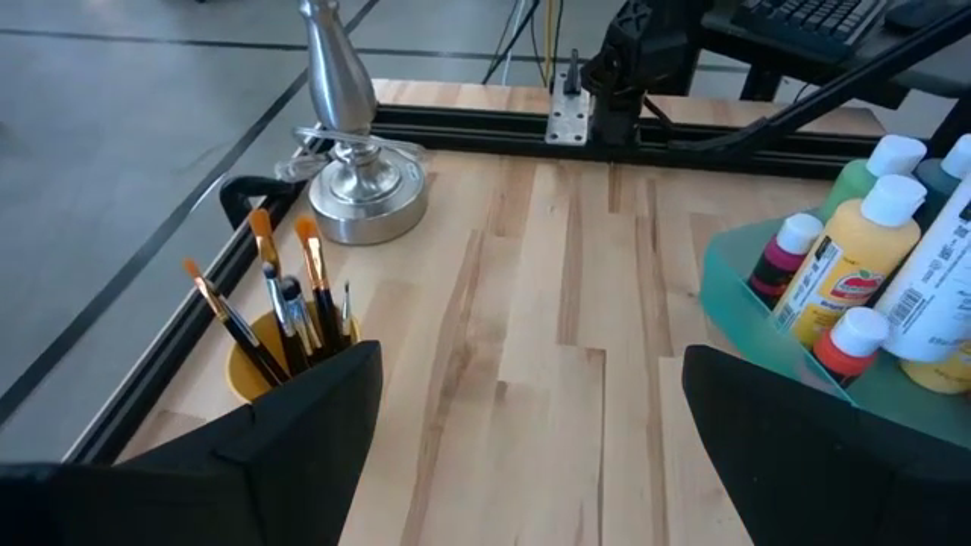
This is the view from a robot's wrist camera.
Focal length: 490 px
Input: Scanning upward from the bottom edge of the image, which of the white cap near (891, 203) or the white bottle near (926, 302) do you hit first?
Output: the white bottle
Input: If you kept only the pixel columns with index below width / 2, would the white cap near (891, 203) still be visible?
Output: no
